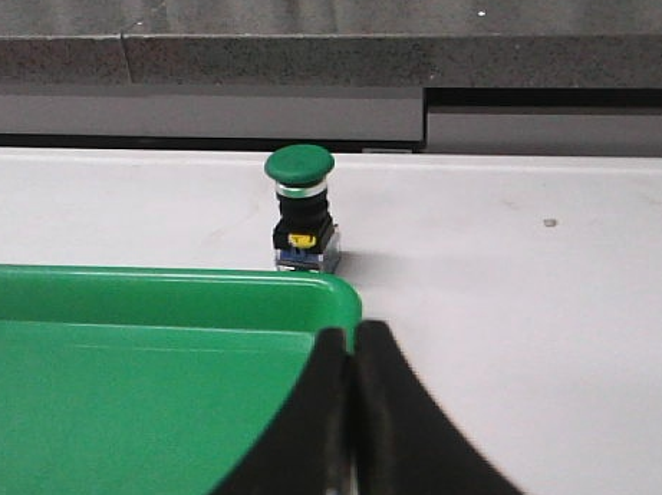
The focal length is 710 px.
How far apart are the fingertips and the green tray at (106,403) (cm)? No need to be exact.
26 centimetres
